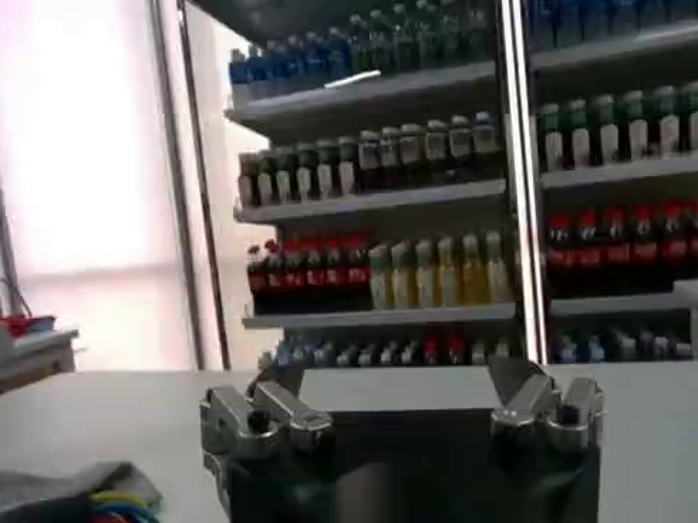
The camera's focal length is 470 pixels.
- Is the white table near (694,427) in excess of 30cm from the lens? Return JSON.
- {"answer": true}
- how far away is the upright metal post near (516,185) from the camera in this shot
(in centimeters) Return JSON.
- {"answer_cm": 117.2}
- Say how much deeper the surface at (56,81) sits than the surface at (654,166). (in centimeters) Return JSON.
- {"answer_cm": 145.2}
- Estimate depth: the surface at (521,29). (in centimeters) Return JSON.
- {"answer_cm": 117.4}
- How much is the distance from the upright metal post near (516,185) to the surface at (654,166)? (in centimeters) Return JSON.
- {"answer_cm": 38.5}
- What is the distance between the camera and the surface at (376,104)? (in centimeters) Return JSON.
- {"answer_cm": 150.5}
